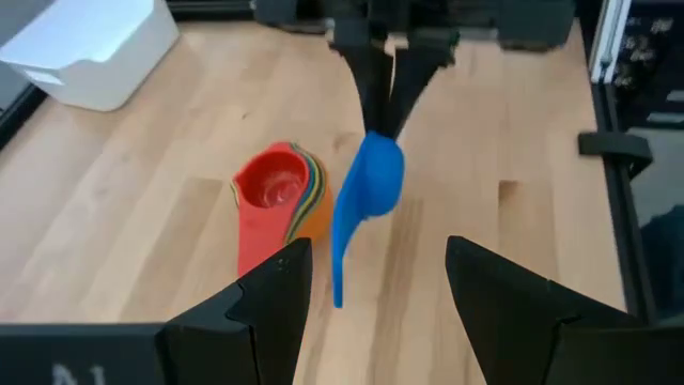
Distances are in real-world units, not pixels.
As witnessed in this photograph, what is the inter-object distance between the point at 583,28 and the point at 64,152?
0.67 m

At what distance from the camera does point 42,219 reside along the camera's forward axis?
39.0 centimetres

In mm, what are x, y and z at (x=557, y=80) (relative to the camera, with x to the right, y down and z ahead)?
(240, -130, 388)

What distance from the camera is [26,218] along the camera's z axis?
1.294ft

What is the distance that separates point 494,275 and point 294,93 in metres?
0.40

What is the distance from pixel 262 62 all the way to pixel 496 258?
0.46 metres

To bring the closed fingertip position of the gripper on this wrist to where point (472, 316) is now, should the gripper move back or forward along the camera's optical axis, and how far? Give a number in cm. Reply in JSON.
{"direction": "back", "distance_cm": 2.4}

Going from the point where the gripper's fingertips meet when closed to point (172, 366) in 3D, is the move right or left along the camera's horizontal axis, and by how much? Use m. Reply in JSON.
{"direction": "left", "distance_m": 0.029}

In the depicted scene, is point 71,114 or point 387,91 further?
point 71,114

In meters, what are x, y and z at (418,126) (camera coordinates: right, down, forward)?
(0.081, -0.076, 0.382)

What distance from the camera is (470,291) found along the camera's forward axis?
8.6cm

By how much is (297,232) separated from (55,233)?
11.77 inches

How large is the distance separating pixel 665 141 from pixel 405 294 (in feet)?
1.59

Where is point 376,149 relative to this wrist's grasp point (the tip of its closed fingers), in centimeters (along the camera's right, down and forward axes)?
(0.9, -4.7, 9.9)

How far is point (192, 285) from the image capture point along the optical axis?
325 mm

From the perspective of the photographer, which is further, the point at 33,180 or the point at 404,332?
the point at 33,180

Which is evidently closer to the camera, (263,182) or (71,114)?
(263,182)

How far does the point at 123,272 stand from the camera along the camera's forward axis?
1.122 ft

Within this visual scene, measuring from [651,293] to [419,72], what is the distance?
0.835 feet

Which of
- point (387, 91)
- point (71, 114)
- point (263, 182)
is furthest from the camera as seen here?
point (71, 114)

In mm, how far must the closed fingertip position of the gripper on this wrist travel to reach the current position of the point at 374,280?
201

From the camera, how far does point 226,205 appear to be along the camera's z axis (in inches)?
14.35

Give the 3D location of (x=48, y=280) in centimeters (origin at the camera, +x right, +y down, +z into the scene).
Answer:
(-30.2, 8.6, 34.9)

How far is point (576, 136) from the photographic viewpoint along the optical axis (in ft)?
1.14

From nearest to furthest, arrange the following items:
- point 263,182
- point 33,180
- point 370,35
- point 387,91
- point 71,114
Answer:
point 370,35
point 387,91
point 263,182
point 33,180
point 71,114

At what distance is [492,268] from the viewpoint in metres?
0.08

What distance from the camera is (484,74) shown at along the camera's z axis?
0.41 m
